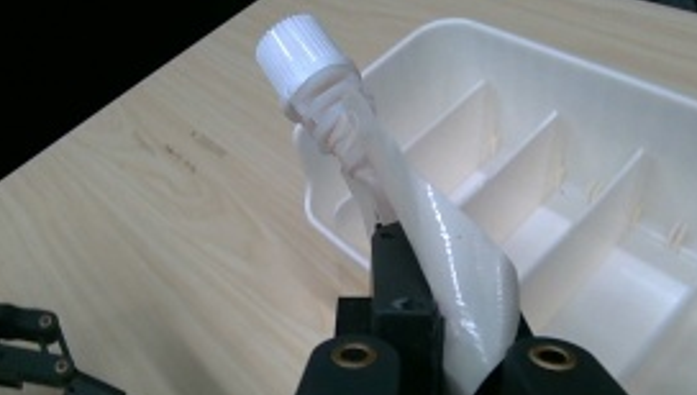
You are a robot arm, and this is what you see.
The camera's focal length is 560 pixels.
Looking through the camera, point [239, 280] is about 36.3 cm away.
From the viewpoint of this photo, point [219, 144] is 45.8 cm away.
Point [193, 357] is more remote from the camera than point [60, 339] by 7.9 cm.
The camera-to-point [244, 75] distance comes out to 51.5 cm.
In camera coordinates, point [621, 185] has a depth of 27.2 cm.
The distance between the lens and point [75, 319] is 37.7 cm.
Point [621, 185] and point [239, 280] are 23.3 cm apart.
